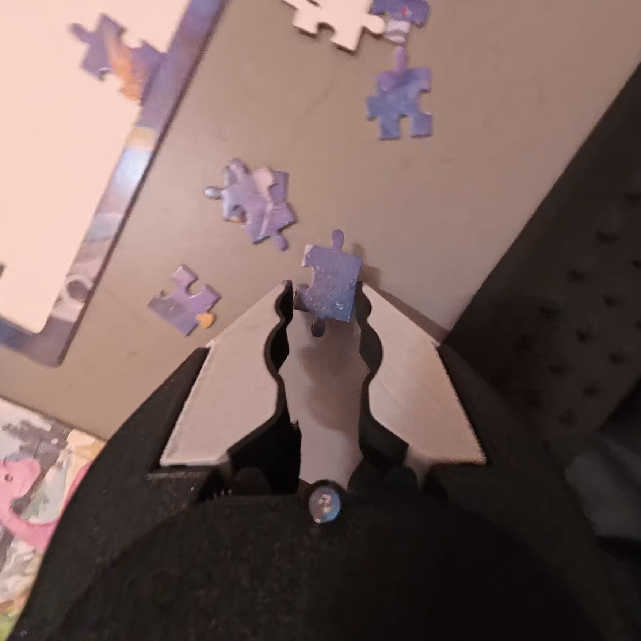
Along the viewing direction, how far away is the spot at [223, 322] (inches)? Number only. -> 6.7
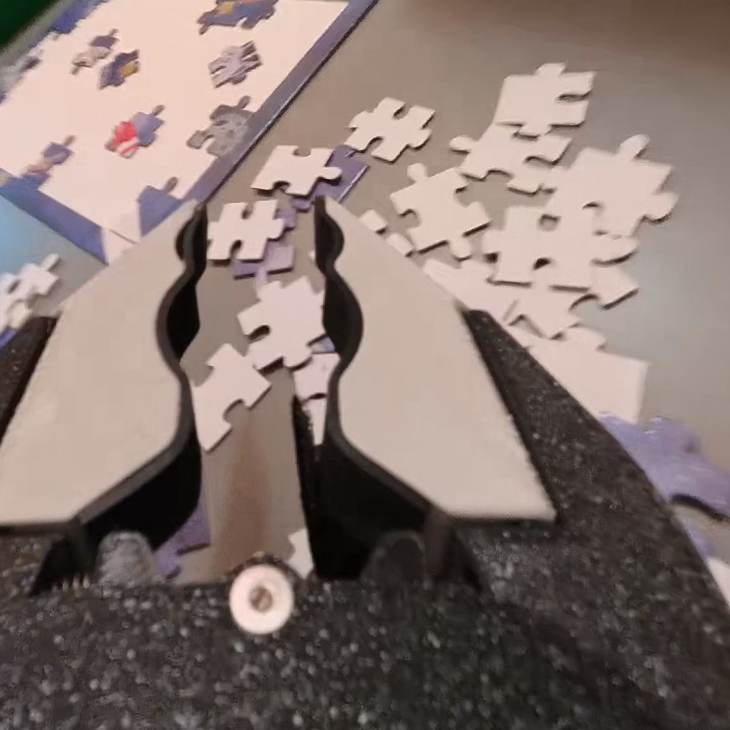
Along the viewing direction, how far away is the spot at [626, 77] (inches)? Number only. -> 8.3
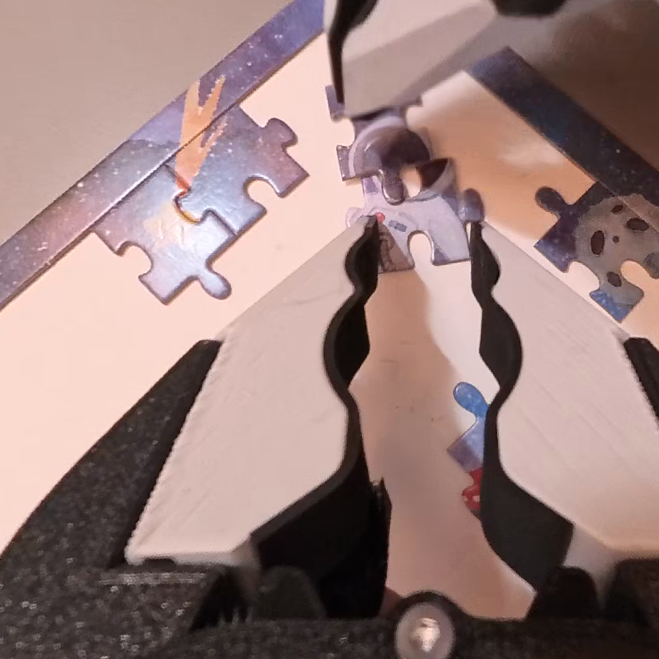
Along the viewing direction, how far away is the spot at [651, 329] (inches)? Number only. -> 5.3
